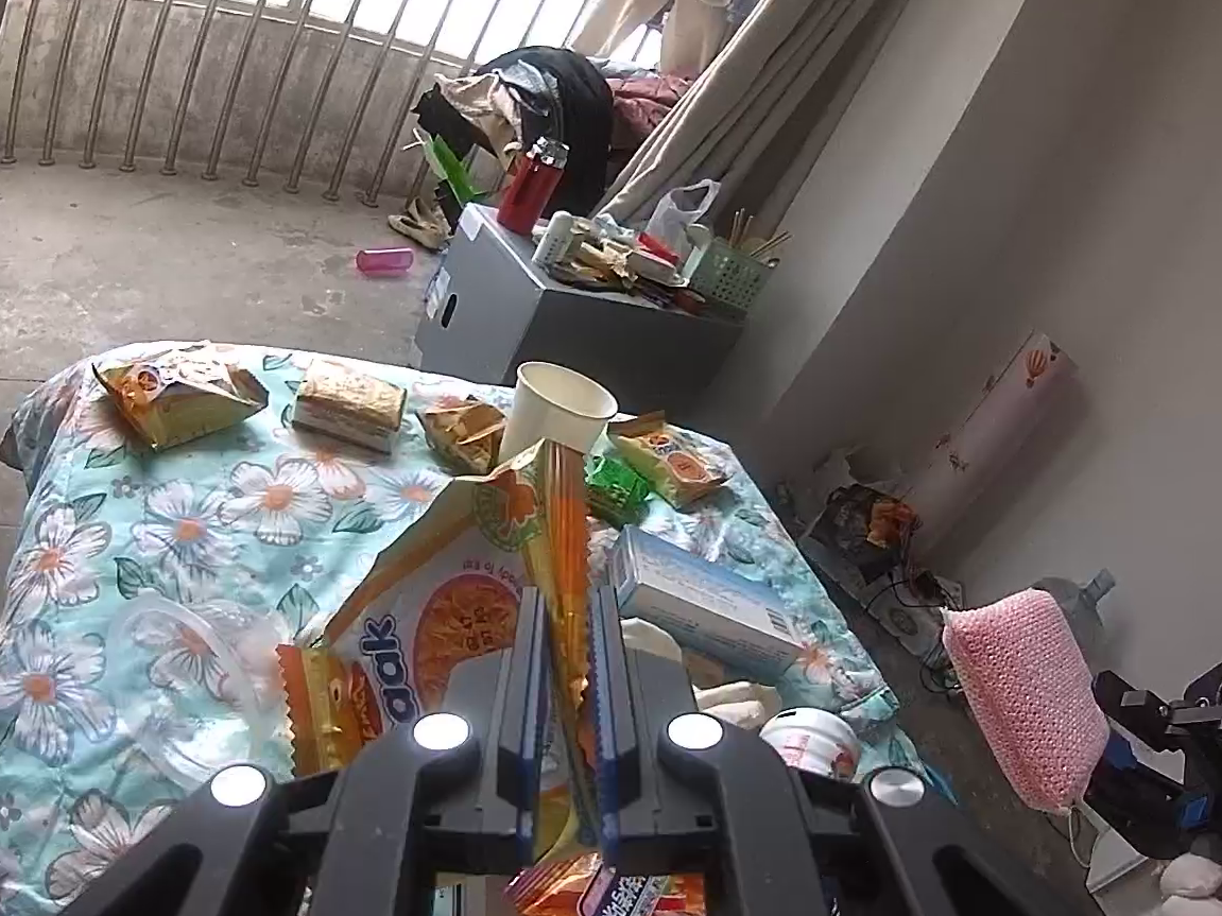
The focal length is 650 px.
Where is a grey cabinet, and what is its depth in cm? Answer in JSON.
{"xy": [547, 315], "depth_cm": 109.5}
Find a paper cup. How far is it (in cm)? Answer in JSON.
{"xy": [557, 411], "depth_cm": 41.4}
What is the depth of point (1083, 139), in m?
1.269
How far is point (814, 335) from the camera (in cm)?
140.2
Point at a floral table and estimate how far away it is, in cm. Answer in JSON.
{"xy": [69, 581], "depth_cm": 24.8}
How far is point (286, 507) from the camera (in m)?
0.350
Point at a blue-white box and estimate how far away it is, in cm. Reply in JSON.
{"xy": [706, 612], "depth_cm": 38.4}
